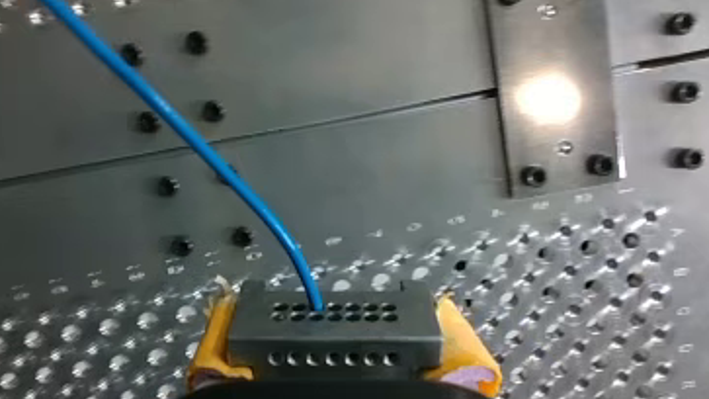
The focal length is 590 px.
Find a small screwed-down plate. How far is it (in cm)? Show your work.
Pixel: (547, 24)
Opposite edges: (500, 94), (610, 83)
Size in the image = √((610 - 500)² + (94 - 83)²) = 111 px
Real size ≈ 4.8 cm
Depth = focal length × real size / size in the image = 590 × 4.8 / 111 = 25.5 cm
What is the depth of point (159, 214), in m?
0.284
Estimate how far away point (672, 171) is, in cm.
27.3
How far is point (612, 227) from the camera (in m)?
0.280
